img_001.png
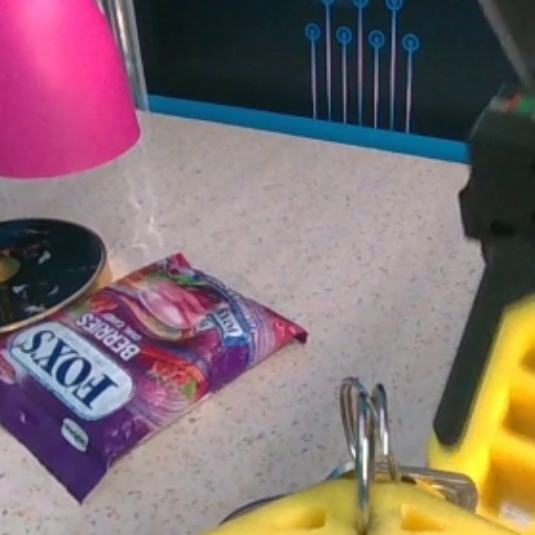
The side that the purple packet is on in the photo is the left.
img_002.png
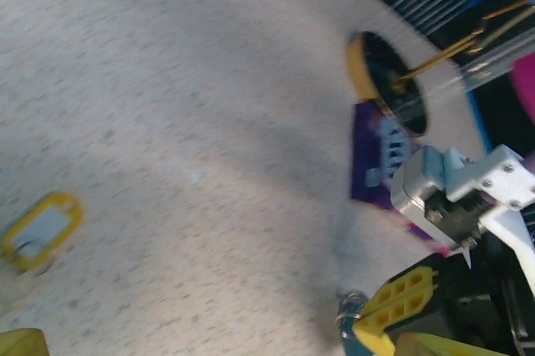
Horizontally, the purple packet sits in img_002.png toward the right.
